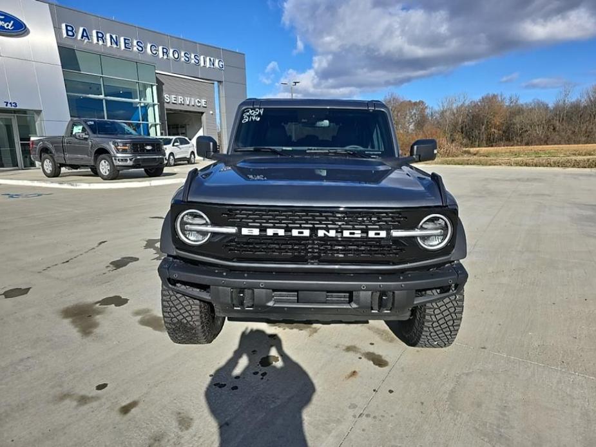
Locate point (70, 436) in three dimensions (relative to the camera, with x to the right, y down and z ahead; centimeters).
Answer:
(-119, 112, 203)

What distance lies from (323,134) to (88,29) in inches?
1013

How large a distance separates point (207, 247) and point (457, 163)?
87.7 feet

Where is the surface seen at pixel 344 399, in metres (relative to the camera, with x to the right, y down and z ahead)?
(0.28, 1.06, 2.31)

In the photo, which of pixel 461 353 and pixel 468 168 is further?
pixel 468 168

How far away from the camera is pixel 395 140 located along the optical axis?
12.4 feet

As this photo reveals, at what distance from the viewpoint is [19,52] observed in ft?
57.8

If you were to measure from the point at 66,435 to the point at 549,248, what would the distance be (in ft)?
19.4

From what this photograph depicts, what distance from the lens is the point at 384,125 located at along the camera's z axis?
385 cm

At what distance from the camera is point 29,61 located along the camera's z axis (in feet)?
59.0

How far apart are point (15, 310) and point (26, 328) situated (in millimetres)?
476

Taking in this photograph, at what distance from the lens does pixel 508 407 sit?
7.32ft

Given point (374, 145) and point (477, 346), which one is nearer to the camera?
point (477, 346)

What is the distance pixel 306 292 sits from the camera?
7.41 feet

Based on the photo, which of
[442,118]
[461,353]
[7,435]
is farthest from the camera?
[442,118]

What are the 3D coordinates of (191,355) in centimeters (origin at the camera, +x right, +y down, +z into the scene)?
(-77, 95, 277)

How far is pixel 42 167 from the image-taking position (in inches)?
580

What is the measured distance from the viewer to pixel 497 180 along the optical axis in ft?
50.0

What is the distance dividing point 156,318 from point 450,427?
2.41m

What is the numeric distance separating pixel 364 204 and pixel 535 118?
68436 mm

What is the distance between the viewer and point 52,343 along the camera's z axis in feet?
9.59

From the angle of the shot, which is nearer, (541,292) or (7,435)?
(7,435)

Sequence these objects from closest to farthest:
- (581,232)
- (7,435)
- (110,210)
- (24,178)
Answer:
(7,435), (581,232), (110,210), (24,178)
